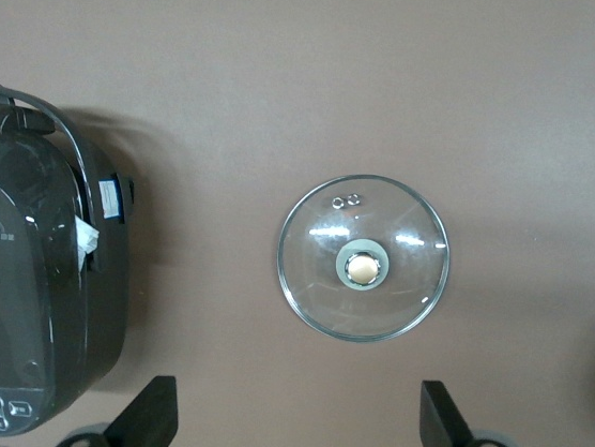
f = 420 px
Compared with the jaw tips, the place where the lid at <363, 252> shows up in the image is higher.
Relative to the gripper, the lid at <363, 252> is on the right.
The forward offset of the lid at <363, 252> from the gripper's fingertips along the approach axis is 38.1 centimetres.
